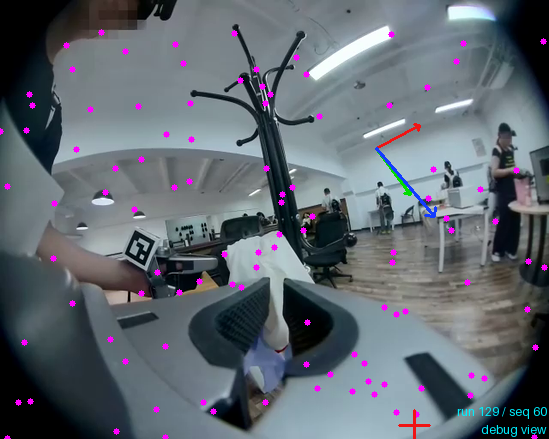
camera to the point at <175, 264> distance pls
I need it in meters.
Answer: 0.2 metres
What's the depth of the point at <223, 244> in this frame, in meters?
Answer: 0.9 metres
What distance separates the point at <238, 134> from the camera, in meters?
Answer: 1.8 metres
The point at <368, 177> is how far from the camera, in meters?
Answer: 3.9 metres
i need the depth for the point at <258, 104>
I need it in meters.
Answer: 0.3 metres
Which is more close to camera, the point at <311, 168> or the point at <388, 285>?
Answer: the point at <388, 285>
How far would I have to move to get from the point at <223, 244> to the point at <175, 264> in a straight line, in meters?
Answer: 0.7 metres
